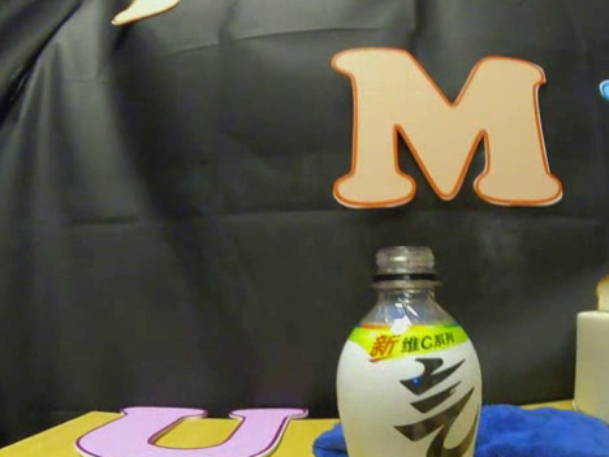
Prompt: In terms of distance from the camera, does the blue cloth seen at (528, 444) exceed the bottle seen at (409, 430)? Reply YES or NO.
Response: YES.

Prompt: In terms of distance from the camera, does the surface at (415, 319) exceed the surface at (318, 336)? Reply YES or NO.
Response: NO.

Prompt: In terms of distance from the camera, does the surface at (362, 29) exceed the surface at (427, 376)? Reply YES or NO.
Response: YES.

